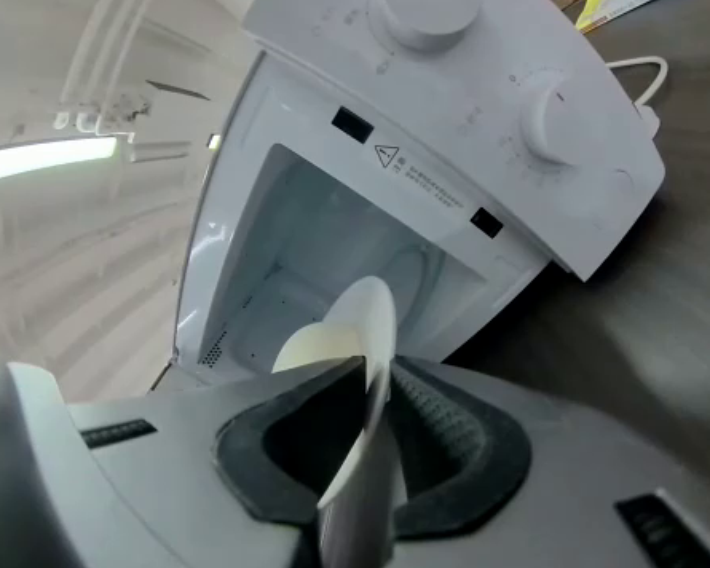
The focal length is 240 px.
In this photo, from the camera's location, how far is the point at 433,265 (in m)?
0.260

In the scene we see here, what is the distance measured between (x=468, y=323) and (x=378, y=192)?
0.436ft

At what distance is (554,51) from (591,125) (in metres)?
0.038

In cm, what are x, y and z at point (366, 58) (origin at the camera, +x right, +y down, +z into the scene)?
(0.3, -9.1, 7.2)

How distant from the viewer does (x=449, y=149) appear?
90mm

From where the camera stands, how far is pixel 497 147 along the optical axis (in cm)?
8.6

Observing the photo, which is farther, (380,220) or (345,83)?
(380,220)

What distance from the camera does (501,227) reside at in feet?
0.455

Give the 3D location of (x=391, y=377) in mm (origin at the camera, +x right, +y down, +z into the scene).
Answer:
(16, 43, 110)

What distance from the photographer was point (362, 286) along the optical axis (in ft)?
0.519

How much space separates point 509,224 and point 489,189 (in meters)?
0.053

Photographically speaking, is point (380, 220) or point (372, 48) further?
point (380, 220)

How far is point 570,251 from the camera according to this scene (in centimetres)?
11.0

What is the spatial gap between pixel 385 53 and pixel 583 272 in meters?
0.168

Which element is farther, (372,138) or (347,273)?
(347,273)

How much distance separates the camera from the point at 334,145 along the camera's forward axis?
0.124 meters

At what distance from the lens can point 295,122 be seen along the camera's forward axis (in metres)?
0.118
